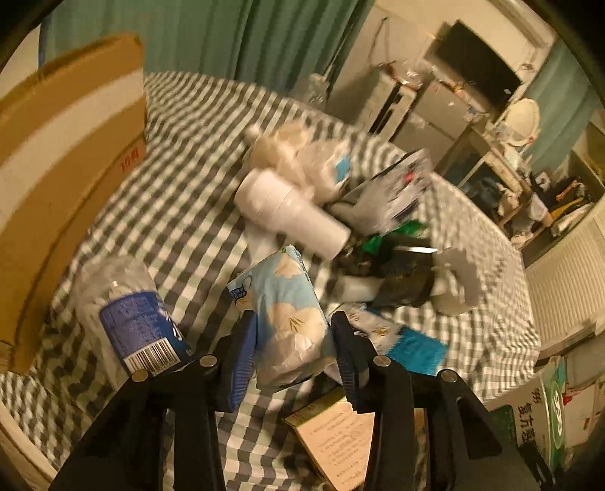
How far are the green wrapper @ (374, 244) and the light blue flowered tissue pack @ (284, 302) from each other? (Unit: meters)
0.118 meters.
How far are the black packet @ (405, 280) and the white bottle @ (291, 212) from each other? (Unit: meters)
0.115 meters.
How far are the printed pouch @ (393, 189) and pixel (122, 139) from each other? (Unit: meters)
0.268 meters.
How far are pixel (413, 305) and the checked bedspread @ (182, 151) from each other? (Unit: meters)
0.302 meters.
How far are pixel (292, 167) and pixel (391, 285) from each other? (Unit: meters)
0.138 meters.
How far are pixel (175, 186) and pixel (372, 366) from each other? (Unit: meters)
0.235 meters.
